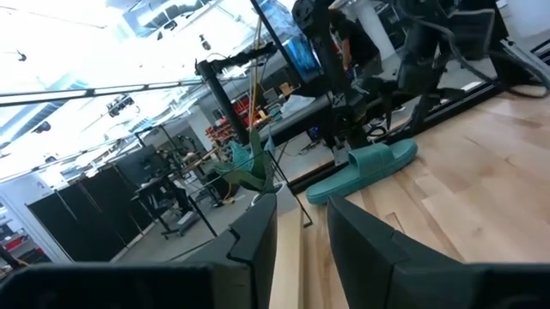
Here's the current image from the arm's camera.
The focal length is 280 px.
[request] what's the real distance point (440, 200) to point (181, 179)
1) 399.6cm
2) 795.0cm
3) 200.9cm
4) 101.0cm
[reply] 1) 399.6cm
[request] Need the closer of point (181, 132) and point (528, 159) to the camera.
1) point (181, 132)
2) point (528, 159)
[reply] 2) point (528, 159)
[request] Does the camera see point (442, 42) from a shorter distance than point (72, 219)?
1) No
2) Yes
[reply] 2) Yes
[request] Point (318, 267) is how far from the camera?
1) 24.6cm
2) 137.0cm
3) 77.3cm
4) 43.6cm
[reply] 4) 43.6cm
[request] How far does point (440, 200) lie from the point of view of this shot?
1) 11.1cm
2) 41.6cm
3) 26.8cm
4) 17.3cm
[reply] 2) 41.6cm
